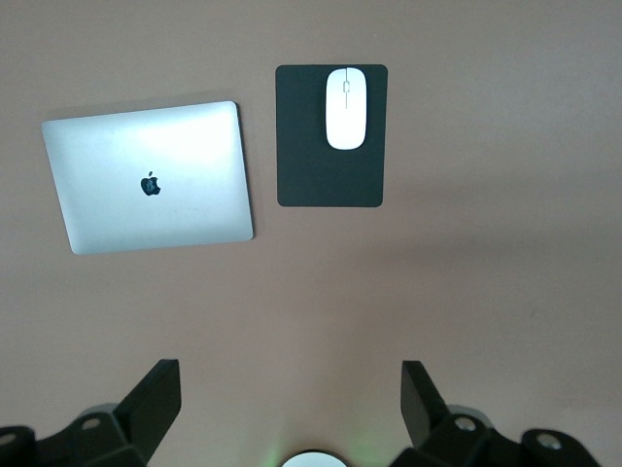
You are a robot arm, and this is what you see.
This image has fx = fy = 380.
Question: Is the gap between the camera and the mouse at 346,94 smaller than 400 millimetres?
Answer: nope

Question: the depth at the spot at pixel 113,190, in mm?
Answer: 593

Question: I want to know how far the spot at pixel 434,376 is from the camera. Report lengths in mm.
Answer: 658

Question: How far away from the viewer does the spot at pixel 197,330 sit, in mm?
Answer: 653

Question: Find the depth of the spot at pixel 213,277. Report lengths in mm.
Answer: 629

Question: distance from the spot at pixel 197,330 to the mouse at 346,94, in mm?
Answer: 456

